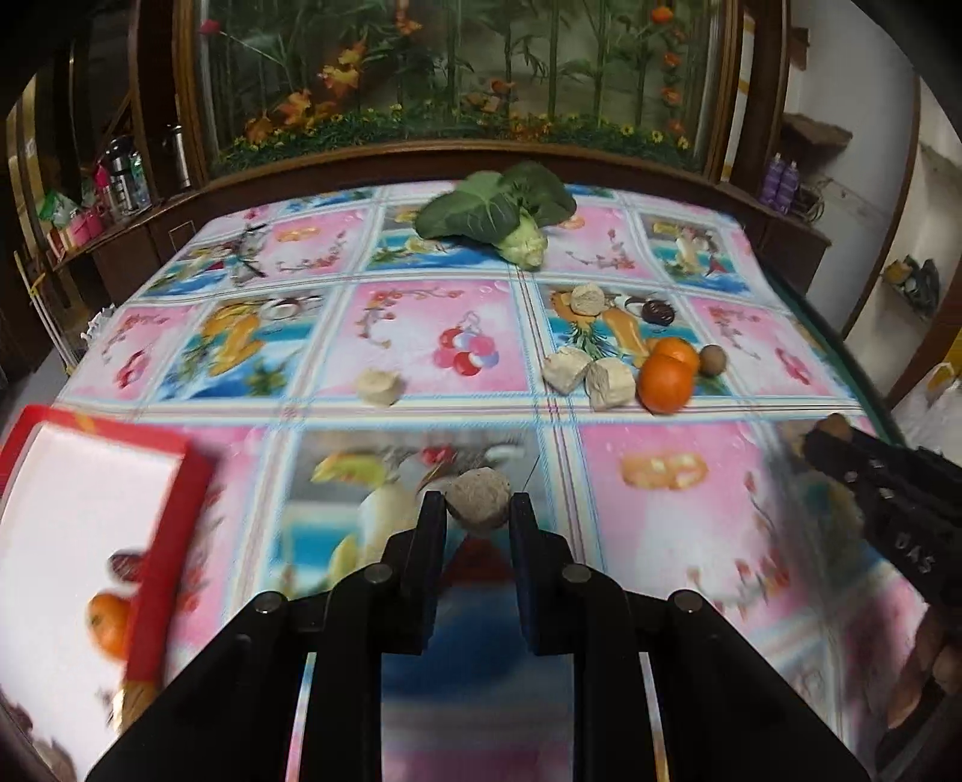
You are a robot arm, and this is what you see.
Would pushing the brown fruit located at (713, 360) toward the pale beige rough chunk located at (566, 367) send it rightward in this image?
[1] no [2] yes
[1]
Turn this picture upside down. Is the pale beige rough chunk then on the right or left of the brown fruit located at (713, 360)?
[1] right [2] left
[1]
